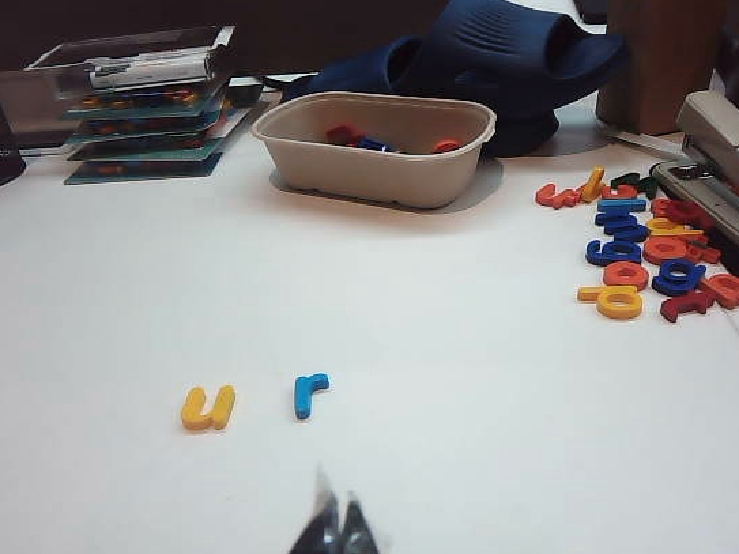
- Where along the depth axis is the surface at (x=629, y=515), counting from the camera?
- 236 mm
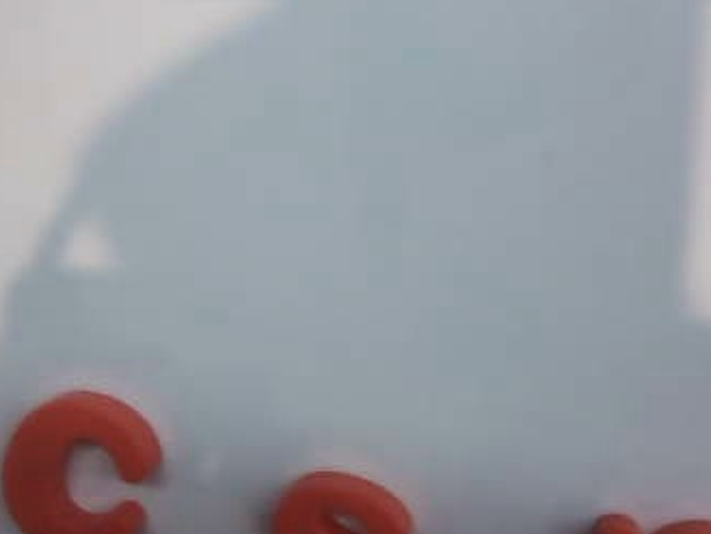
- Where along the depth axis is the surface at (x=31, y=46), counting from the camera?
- 137 mm
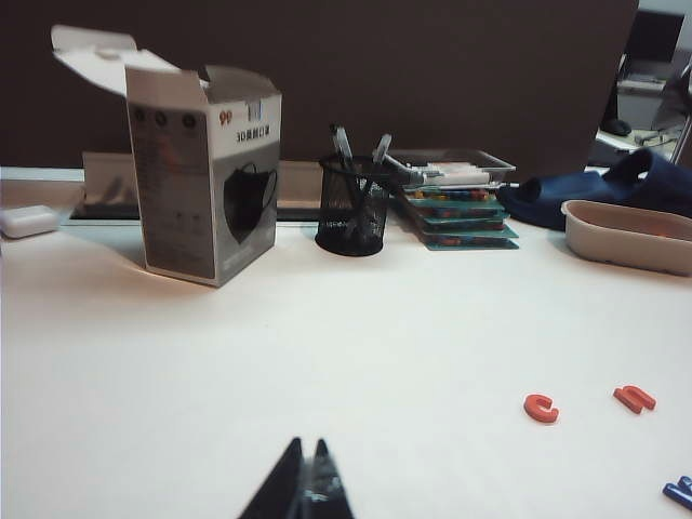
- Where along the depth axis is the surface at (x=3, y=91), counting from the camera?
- 607 mm
